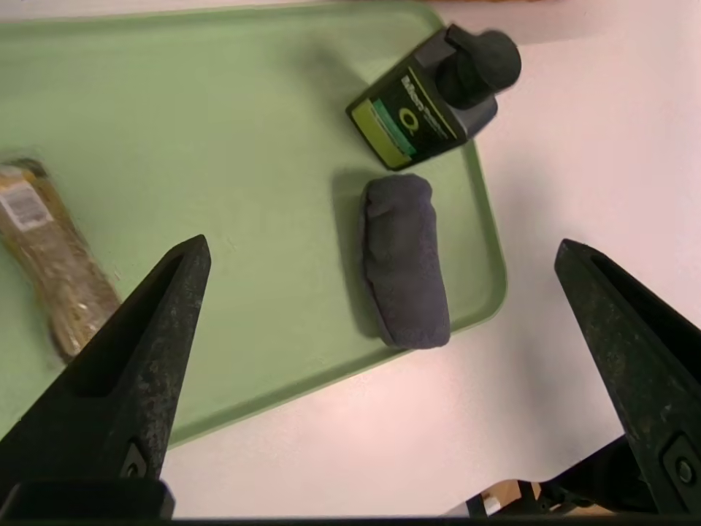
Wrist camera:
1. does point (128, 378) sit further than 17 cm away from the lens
no
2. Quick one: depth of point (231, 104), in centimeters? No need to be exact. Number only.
33
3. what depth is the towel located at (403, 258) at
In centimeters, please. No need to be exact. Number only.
32
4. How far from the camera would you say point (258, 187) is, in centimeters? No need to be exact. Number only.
33
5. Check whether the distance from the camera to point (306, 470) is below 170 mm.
no
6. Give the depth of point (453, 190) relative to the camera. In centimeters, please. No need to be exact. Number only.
40
